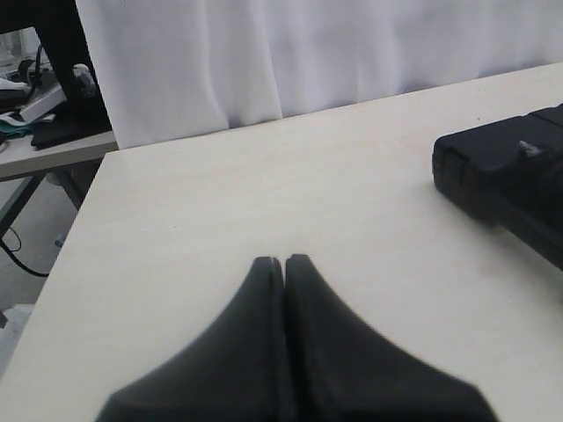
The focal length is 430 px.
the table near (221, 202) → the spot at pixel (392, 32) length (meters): 0.372
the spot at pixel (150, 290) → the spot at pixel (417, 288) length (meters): 0.235
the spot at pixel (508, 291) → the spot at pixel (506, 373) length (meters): 0.073
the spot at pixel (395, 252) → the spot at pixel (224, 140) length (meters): 0.350
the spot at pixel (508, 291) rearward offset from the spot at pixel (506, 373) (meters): 0.053
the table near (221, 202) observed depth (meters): 0.506
